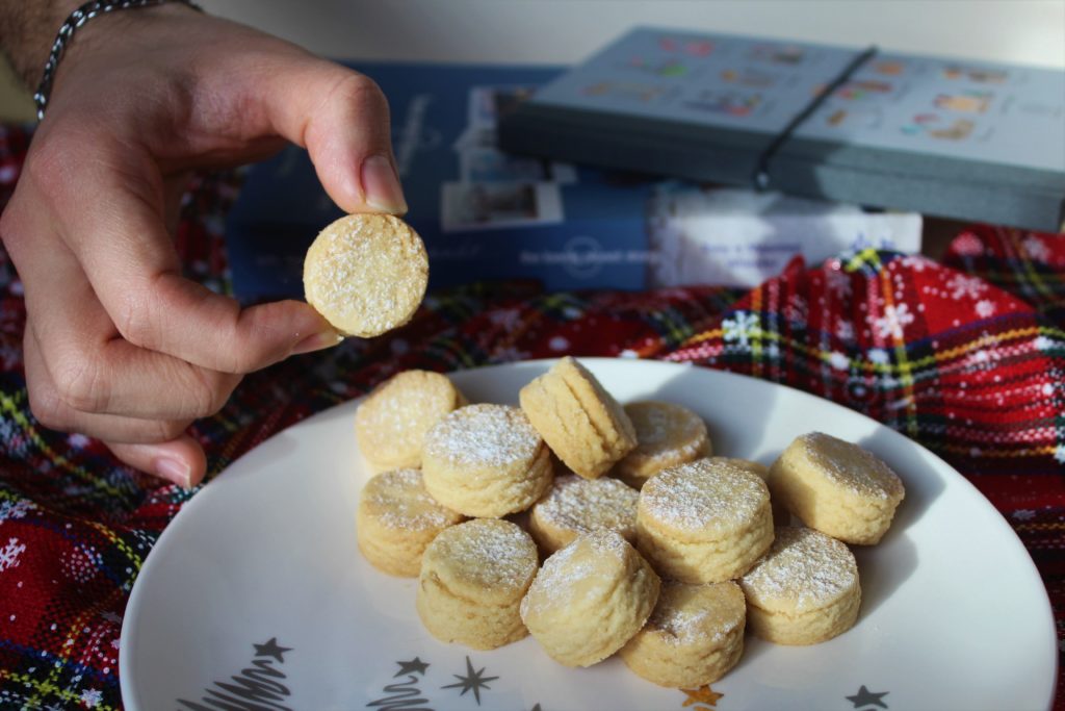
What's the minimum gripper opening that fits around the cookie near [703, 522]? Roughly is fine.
Somewhere near 4 cm.
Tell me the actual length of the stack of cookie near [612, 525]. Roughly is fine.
Somewhere around 13 cm.
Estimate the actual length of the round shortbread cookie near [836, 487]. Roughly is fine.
I'd guess 4 cm.
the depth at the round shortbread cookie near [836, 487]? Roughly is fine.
The depth is 41 cm.
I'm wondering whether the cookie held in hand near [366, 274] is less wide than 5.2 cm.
yes
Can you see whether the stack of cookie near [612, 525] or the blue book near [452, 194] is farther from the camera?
It's the blue book.
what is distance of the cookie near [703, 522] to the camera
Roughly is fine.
Maybe 39 cm.
